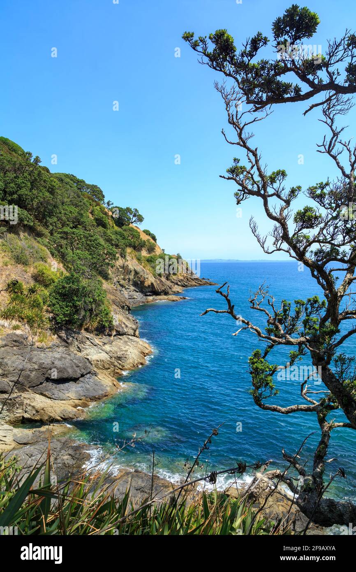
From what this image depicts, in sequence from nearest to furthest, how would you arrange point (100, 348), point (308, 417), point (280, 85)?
point (280, 85) → point (308, 417) → point (100, 348)

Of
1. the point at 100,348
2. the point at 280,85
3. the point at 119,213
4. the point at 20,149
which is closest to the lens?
the point at 280,85

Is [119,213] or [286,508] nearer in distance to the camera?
[286,508]

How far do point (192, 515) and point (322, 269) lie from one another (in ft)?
28.2

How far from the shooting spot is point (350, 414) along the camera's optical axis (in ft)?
32.8

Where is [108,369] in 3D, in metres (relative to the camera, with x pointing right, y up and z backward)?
(-6.55, -7.91, -27.31)

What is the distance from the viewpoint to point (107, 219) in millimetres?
67250

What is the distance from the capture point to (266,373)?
1254 cm

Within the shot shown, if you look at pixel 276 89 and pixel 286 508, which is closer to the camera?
pixel 276 89

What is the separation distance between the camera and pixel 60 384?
865 inches

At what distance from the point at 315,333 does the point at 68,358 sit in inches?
747

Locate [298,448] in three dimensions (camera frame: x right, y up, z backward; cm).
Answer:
(777, -1047, -1866)

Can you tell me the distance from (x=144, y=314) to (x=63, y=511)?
5132 centimetres

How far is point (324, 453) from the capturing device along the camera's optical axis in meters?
11.2

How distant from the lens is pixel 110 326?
30.9 metres

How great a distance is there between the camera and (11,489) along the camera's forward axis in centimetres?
378

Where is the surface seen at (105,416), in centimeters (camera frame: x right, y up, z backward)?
(-529, -954, -2119)

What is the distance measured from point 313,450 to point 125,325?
869 inches

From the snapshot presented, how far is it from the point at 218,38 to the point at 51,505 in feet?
40.7

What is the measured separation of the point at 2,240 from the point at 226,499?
29981 mm

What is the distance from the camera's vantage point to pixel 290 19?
8.26 m

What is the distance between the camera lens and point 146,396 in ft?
81.1

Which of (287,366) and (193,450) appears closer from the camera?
(287,366)
